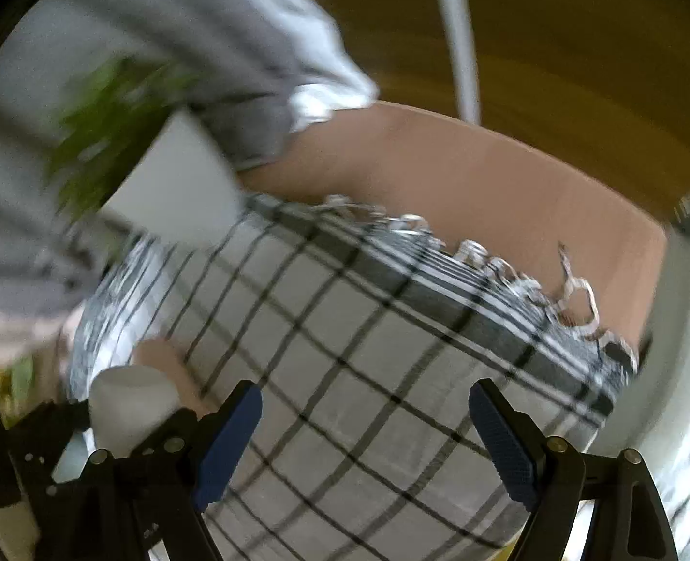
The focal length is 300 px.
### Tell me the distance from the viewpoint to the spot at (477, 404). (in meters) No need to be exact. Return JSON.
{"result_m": 0.10}

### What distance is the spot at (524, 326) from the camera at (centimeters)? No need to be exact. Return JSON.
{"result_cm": 19}

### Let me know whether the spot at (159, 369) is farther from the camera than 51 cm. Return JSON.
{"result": false}

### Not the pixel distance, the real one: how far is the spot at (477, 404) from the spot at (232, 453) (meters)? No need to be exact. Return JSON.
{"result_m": 0.09}

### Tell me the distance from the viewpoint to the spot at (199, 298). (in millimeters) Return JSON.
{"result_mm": 329}

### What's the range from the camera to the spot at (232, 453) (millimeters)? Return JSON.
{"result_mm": 80}

